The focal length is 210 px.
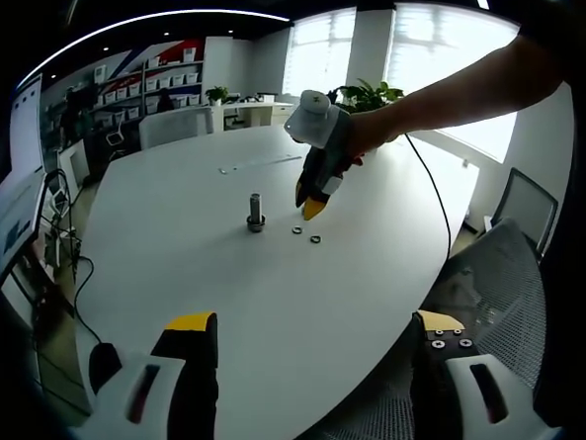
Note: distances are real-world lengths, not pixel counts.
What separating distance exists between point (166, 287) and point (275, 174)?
0.434 meters

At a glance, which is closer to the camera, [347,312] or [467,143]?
[347,312]

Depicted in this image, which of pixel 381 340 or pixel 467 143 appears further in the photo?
pixel 467 143

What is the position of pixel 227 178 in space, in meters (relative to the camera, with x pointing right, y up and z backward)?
(-0.185, 0.117, -0.565)

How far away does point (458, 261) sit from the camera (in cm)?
31.9

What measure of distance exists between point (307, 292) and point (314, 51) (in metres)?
4.185

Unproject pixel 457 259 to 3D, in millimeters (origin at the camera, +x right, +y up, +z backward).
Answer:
(330, -79, -324)

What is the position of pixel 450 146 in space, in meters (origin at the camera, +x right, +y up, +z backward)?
(1.827, 0.885, -1.852)

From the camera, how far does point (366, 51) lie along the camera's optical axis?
2194 mm

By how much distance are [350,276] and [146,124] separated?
1.191 metres

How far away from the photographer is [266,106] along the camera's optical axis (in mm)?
3033

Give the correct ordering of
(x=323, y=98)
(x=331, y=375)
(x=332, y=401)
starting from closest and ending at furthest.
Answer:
(x=332, y=401) < (x=331, y=375) < (x=323, y=98)

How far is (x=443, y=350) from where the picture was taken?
0.192ft

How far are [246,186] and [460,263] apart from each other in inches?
20.74

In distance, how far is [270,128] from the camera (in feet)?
3.993

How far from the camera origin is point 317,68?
3.069 m

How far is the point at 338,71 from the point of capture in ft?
9.161

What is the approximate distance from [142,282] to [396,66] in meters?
3.218

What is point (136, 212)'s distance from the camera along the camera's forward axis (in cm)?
40.7

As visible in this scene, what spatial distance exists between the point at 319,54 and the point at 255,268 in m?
4.035

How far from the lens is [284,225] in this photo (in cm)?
40.2

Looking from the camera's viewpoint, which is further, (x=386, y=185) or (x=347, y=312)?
(x=386, y=185)

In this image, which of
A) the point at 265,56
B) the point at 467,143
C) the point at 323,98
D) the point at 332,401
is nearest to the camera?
the point at 332,401
